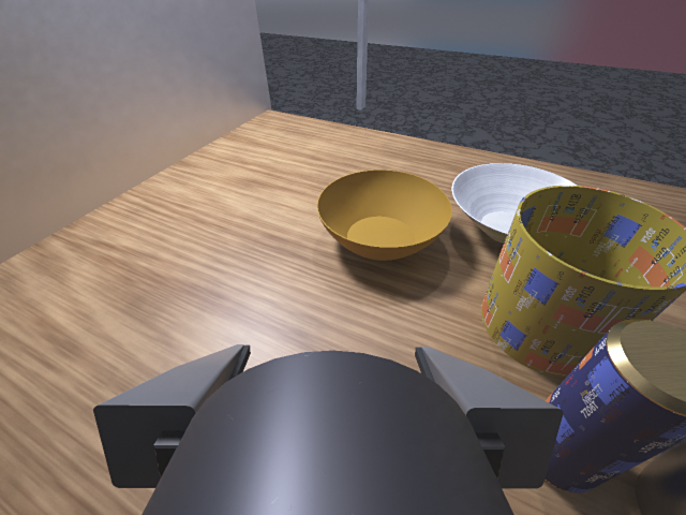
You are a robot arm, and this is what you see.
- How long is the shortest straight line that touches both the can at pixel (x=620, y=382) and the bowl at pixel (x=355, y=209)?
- 16.9 centimetres
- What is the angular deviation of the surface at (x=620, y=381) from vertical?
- 1 deg
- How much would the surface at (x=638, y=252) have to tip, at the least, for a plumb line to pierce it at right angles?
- 88 deg
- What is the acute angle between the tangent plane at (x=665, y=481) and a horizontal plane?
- 88 deg
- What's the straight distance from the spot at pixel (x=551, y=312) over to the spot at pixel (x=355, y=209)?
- 27.0 centimetres
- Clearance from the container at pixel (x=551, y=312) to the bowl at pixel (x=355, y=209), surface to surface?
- 6.3 centimetres
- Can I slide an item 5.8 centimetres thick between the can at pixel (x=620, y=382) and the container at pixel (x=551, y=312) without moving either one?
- no
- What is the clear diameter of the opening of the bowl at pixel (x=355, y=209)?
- 15.5 centimetres
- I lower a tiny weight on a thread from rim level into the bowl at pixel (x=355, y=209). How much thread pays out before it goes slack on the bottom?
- 5.1 centimetres
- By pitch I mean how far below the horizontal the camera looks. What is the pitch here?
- 43 deg
